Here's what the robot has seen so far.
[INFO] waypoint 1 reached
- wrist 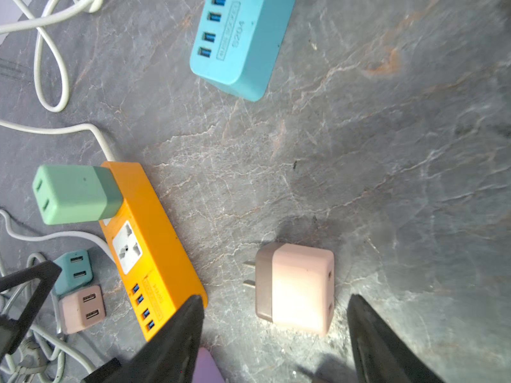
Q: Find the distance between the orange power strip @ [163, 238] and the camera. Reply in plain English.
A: The z-distance from the camera to the orange power strip @ [163, 238] is 7.9 inches.
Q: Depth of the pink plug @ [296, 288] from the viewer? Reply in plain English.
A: From where the picture was taken, the pink plug @ [296, 288] is about 4.8 inches away.
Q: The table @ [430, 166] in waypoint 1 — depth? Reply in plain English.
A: The photo places the table @ [430, 166] in waypoint 1 at a depth of 4.2 inches.
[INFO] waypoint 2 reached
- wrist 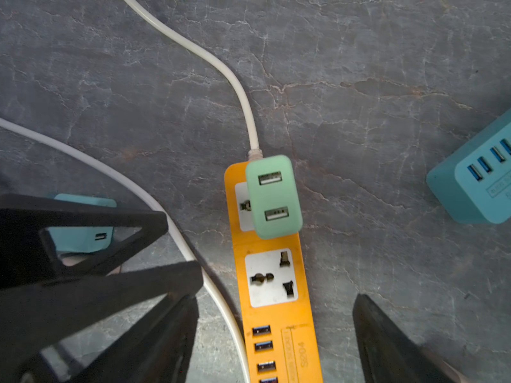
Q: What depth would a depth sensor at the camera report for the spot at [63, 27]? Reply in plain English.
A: From the viewpoint of this photo, the spot at [63, 27] is 9.1 inches away.
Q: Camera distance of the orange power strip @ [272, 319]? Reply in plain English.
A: In camera coordinates, the orange power strip @ [272, 319] has a depth of 6.0 inches.
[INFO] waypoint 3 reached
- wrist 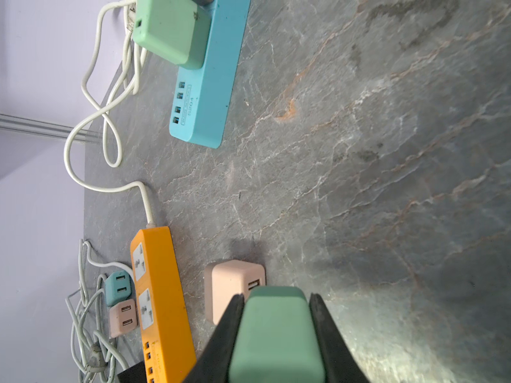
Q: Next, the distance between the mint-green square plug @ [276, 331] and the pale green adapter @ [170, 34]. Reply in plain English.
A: The straight-line distance between the mint-green square plug @ [276, 331] and the pale green adapter @ [170, 34] is 7.2 inches.
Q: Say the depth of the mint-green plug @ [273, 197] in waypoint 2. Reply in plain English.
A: The camera depth at the mint-green plug @ [273, 197] in waypoint 2 is 4.5 inches.
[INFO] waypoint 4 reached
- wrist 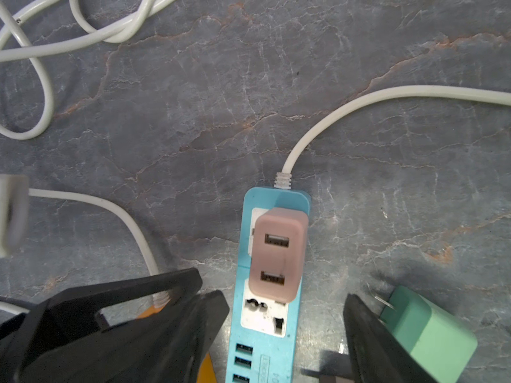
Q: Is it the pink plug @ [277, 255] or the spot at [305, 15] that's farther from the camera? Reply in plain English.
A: Measured from the camera, the farther of the pink plug @ [277, 255] and the spot at [305, 15] is the spot at [305, 15].
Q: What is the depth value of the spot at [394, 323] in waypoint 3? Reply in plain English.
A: The estimated depth of the spot at [394, 323] in waypoint 3 from the camera is 4.1 inches.
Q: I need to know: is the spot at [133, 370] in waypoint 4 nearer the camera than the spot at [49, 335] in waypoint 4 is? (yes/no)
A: yes
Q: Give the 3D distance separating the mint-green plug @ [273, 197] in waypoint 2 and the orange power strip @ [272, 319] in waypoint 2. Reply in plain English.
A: Straight-line distance, the mint-green plug @ [273, 197] in waypoint 2 to the orange power strip @ [272, 319] in waypoint 2: 3.5 inches.
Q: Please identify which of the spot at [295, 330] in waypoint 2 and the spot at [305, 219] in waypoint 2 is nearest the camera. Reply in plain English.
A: Comparing the spot at [295, 330] in waypoint 2 with the spot at [305, 219] in waypoint 2, the nearer to the camera is the spot at [295, 330] in waypoint 2.
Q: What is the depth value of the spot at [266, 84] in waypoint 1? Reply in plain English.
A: The camera sees the spot at [266, 84] in waypoint 1 at a depth of 6.2 inches.
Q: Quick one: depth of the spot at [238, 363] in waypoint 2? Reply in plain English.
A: Measured from the camera, the spot at [238, 363] in waypoint 2 is 7.2 inches away.
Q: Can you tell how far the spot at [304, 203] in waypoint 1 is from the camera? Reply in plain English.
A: Seen from the camera, the spot at [304, 203] in waypoint 1 lies at a depth of 5.7 inches.
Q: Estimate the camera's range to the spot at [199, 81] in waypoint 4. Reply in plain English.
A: The z-distance from the camera to the spot at [199, 81] in waypoint 4 is 8.0 inches.
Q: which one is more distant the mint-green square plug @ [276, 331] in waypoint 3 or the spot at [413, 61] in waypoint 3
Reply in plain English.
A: Given the mint-green square plug @ [276, 331] in waypoint 3 and the spot at [413, 61] in waypoint 3, the farther one from the lens is the spot at [413, 61] in waypoint 3.
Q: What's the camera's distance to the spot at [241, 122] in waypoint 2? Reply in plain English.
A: Looking through the camera, the spot at [241, 122] in waypoint 2 is about 7.9 inches away.
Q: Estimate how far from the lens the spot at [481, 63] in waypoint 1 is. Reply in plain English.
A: The spot at [481, 63] in waypoint 1 appears at a camera distance of 3.7 inches.
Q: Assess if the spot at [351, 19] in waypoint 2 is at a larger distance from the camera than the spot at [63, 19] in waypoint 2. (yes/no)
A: no
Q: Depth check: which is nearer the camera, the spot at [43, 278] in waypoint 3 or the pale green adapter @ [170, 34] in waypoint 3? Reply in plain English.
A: Between the spot at [43, 278] in waypoint 3 and the pale green adapter @ [170, 34] in waypoint 3, the one that comes first in depth is the pale green adapter @ [170, 34] in waypoint 3.
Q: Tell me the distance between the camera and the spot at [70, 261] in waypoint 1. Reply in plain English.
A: The spot at [70, 261] in waypoint 1 sits 11.4 inches from the camera.
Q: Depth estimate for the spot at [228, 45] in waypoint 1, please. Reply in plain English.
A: The spot at [228, 45] in waypoint 1 sits 5.4 inches from the camera.
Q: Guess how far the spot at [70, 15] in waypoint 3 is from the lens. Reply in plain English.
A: Measured from the camera, the spot at [70, 15] in waypoint 3 is 16.7 inches away.
